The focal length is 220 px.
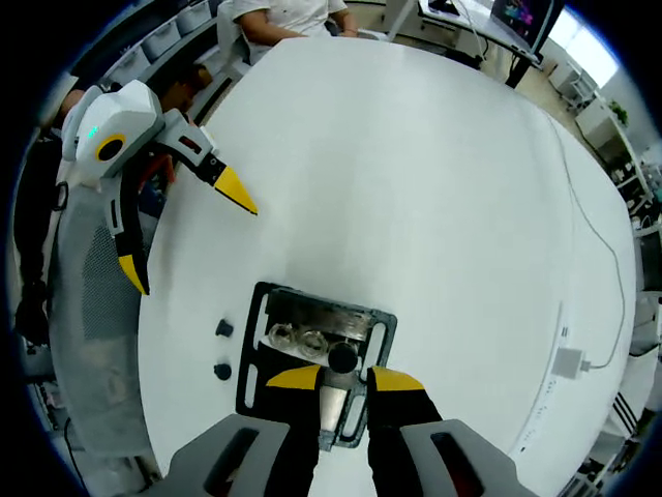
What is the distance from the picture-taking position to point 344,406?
162 mm

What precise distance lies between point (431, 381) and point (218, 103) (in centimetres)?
192.2

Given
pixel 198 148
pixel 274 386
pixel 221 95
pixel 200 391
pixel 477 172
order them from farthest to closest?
1. pixel 221 95
2. pixel 477 172
3. pixel 200 391
4. pixel 198 148
5. pixel 274 386

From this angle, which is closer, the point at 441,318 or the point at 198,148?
the point at 198,148

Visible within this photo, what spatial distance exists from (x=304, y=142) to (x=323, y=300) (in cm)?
18.2

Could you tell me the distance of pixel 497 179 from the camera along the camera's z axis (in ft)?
0.711

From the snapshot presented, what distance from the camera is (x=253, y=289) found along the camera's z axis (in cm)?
20.0

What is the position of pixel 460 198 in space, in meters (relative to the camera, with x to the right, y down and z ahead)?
(0.134, -0.072, 0.213)

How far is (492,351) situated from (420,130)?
0.276 meters

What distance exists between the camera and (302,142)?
8.95 inches

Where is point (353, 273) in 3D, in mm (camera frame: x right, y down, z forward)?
(11, 10, 204)

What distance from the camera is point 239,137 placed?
0.764ft

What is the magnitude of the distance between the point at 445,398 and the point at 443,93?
416mm

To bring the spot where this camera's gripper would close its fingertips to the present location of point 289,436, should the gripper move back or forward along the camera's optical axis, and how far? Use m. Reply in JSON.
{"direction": "back", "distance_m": 0.075}

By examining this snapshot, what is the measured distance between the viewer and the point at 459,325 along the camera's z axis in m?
0.194

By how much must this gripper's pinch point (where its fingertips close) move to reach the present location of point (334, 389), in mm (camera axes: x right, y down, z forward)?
(-10, 44, 36)

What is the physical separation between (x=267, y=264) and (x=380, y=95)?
0.882 ft

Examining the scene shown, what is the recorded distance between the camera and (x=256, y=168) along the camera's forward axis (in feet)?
0.734

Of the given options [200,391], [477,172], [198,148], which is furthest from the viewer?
[477,172]

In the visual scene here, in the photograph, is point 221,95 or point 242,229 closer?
point 242,229

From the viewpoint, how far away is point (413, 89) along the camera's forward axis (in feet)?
0.792

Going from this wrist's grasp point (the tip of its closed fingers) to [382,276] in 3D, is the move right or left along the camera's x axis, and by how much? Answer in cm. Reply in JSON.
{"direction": "right", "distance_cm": 3.4}

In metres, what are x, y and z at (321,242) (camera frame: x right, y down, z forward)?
(-0.019, -0.019, 0.209)

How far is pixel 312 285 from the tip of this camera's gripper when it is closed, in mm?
93

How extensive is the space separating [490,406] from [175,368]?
1.277 ft

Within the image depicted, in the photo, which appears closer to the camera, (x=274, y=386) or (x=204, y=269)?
(x=274, y=386)

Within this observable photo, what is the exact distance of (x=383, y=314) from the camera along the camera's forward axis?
0.191m
